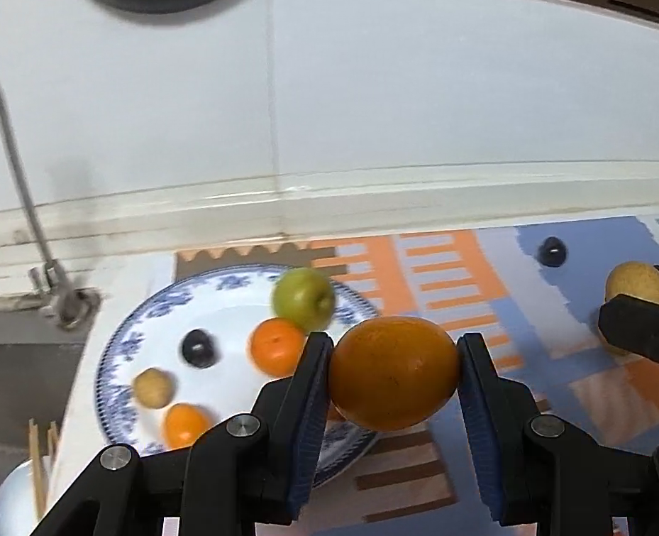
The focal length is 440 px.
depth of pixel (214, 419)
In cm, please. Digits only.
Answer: 27.3
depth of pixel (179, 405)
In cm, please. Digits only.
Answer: 25.1
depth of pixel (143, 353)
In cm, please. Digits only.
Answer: 31.2
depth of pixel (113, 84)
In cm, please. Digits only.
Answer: 34.5
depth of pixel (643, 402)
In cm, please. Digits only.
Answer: 25.2
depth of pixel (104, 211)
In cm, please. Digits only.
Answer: 41.4
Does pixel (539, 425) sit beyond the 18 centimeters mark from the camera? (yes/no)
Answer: No.
